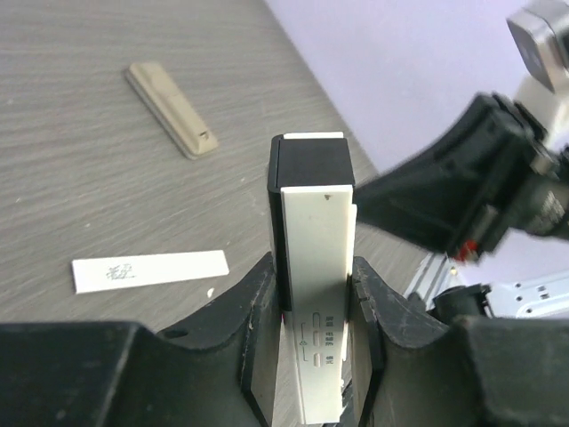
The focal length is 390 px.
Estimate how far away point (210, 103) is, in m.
0.54
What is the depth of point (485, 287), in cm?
50.9
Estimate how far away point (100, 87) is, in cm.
41.9
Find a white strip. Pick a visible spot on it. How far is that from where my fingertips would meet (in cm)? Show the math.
Where the fingertips would meet: at (311, 262), depth: about 14.9 cm
White strip: at (122, 271), depth: about 34.2 cm
Forward = object depth - fingertip depth = 34.2 - 14.9 = 19.3 cm
Right of the fingertips: about -17.4 cm
Down from the fingertips: about 3.3 cm
Distance = sqrt(forward^2 + right^2 + down^2) = sqrt(19.3^2 + (-17.4)^2 + 3.3^2) = 26.2 cm
